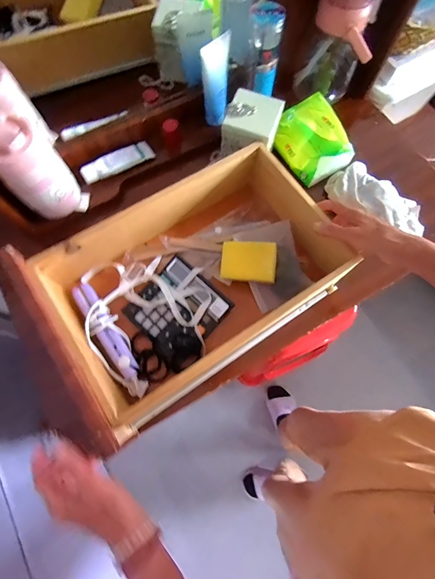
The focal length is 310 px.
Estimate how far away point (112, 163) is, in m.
0.558
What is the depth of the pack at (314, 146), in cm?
58.0
